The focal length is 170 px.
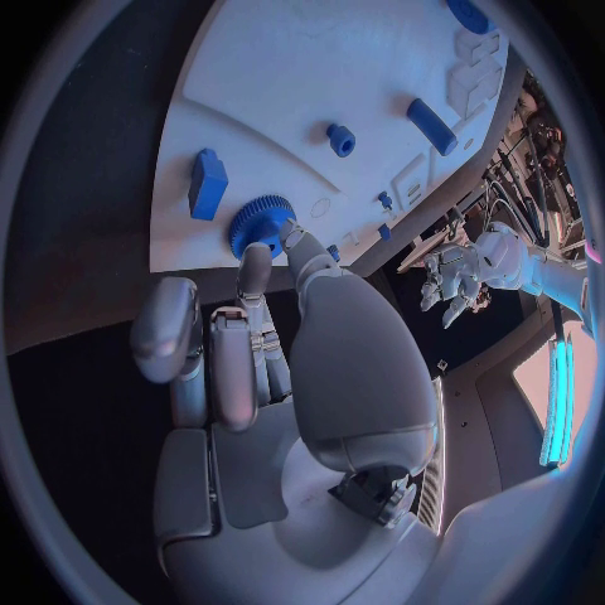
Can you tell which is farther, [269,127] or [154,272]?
[154,272]

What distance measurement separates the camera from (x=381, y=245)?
1.290 ft

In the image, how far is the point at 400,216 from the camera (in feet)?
0.92

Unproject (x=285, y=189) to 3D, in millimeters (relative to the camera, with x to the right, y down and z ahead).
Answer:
(-9, -69, 120)

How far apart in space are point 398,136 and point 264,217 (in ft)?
0.40

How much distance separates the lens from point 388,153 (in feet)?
0.37

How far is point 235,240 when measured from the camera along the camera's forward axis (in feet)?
0.39

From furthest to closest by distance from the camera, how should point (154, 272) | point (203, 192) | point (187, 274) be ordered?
point (187, 274)
point (154, 272)
point (203, 192)

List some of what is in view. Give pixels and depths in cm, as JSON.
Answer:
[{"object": "blue block", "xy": [208, 183], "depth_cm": 6.1}, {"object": "gear", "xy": [259, 226], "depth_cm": 12.0}]

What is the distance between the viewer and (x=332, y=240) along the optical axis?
233 millimetres

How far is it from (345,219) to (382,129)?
0.383 ft

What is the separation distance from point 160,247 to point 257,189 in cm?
8.0

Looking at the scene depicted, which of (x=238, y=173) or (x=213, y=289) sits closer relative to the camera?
(x=238, y=173)

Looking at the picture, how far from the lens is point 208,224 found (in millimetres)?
110

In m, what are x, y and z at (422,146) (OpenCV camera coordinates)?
(0.143, -0.143, 0.132)

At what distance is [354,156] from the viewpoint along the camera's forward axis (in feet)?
0.34

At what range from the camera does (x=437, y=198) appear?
0.30 metres

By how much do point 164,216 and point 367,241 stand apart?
0.32 metres
